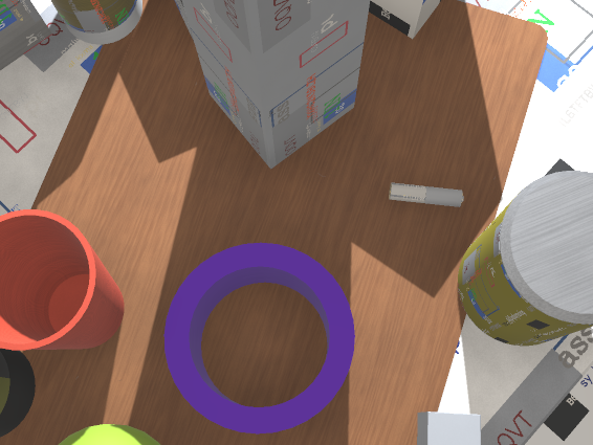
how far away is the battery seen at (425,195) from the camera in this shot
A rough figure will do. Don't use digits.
Forty-six centimetres.

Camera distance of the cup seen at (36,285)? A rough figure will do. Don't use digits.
Forty-three centimetres.

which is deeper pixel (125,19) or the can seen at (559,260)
Pixel (125,19).

